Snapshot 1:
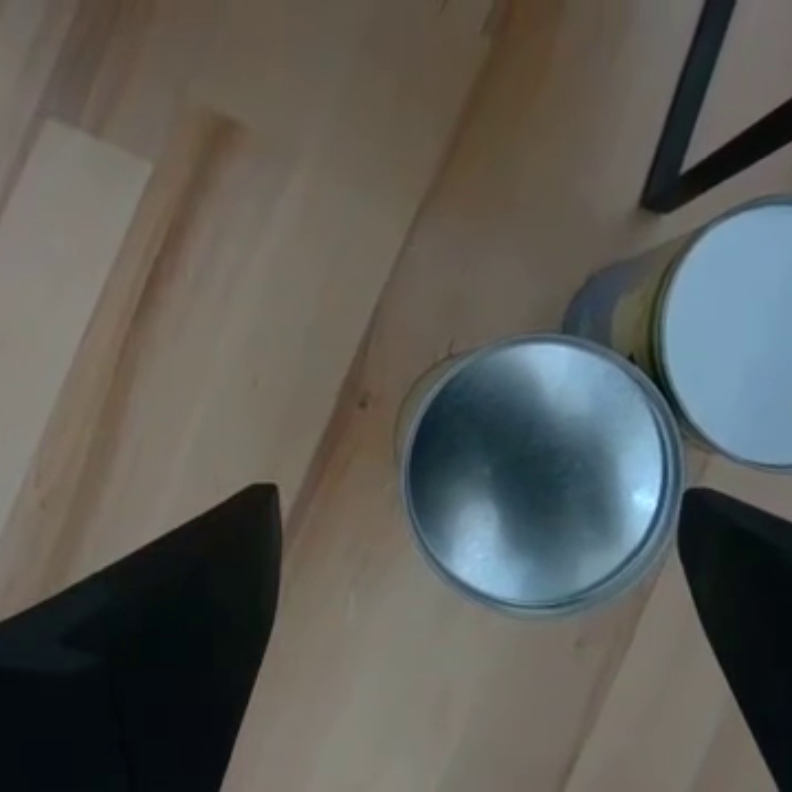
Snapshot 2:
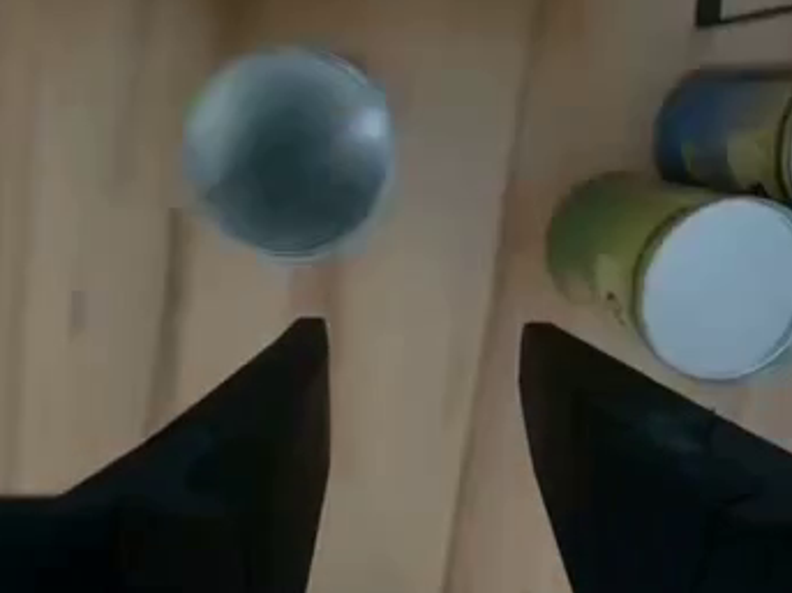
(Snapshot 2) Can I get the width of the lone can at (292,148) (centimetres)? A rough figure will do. 7 cm
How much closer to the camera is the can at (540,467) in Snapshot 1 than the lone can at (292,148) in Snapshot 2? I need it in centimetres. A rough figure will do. 6 cm
